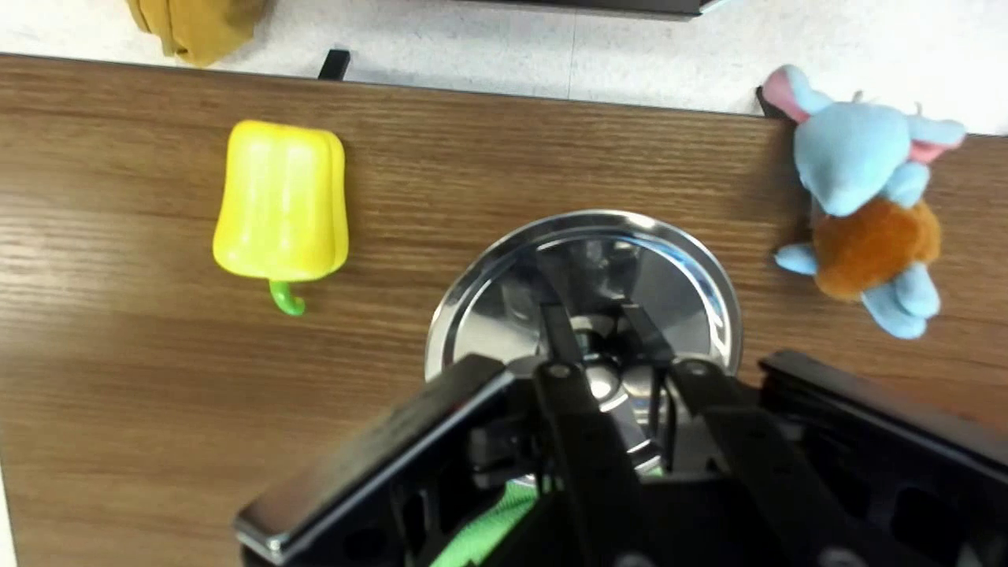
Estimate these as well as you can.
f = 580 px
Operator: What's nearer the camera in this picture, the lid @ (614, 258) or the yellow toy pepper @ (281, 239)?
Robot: lid
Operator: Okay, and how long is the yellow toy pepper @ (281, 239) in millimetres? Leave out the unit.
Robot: 71
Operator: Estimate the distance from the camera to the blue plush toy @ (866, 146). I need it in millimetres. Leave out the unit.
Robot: 207
